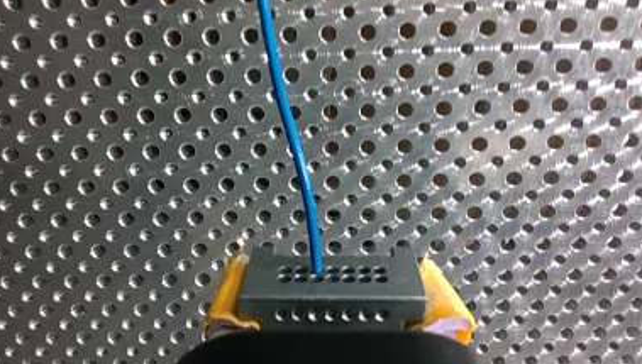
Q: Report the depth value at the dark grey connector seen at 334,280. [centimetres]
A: 11.5 centimetres.
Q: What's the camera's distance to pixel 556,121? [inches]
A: 10.7 inches.
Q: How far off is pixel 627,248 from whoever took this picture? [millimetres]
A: 291 millimetres.
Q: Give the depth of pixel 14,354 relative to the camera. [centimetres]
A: 33.0 centimetres.
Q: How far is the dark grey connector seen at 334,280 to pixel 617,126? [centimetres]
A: 22.8 centimetres.
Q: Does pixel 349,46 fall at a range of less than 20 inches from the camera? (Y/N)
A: Y.
